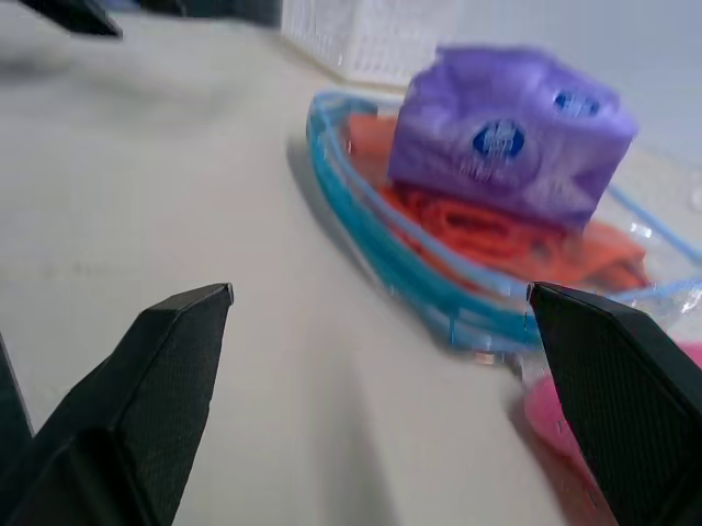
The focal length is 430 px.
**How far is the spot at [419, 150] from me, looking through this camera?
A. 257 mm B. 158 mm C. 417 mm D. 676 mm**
A

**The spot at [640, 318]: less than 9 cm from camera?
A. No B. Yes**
B

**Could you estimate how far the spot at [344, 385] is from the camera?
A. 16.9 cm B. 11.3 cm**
A

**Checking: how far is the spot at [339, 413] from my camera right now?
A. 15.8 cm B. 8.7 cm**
A

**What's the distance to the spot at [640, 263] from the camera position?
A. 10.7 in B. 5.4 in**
A

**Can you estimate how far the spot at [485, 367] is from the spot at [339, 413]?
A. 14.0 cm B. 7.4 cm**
B

